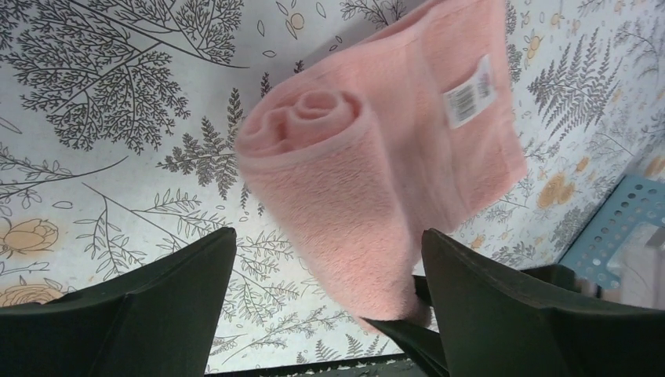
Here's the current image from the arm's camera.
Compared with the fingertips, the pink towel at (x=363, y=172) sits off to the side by 1.6 cm right.
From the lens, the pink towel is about 15.8 cm away.
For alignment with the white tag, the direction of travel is right.
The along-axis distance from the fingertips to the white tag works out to 11.7 cm.
